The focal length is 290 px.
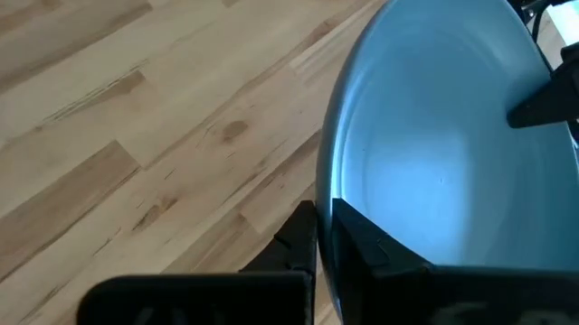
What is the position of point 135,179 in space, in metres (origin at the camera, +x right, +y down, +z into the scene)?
(-0.163, 0.016, 0.298)

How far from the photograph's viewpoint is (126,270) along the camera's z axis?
28.9cm

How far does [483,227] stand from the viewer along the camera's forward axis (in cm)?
16.5

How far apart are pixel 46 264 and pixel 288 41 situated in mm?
346

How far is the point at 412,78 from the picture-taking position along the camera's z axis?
0.137m

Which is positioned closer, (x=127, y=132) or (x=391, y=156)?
(x=391, y=156)

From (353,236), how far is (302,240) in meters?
0.013

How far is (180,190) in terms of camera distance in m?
0.312

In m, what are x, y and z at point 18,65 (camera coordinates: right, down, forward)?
(-0.258, -0.091, 0.271)

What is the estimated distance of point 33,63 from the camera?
27.5cm

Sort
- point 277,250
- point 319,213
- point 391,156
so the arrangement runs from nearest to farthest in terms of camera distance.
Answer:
point 277,250 < point 319,213 < point 391,156

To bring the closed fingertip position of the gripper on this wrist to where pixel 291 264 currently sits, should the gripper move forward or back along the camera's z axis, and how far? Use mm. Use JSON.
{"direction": "back", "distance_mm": 48}

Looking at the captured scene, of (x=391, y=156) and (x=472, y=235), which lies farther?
(x=472, y=235)

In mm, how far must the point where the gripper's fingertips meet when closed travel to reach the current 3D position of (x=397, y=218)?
44

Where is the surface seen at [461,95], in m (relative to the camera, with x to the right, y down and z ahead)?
(0.091, -0.037, 0.159)

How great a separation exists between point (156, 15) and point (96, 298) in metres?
0.357

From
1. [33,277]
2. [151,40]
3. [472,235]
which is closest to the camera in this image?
[472,235]

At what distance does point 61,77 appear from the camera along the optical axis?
0.282 meters

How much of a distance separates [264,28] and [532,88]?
0.932 feet

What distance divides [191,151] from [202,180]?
34mm

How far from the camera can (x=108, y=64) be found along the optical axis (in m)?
0.297

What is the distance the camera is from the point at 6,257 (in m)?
0.258

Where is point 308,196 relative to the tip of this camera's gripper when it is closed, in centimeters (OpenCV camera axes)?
(0.7, 2.2, 25.5)

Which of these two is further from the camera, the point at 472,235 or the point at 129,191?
the point at 129,191

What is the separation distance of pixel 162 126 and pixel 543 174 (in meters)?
0.327

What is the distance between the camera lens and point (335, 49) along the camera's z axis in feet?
1.292

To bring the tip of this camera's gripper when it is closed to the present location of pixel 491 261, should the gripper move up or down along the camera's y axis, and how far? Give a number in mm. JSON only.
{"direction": "down", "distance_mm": 37}
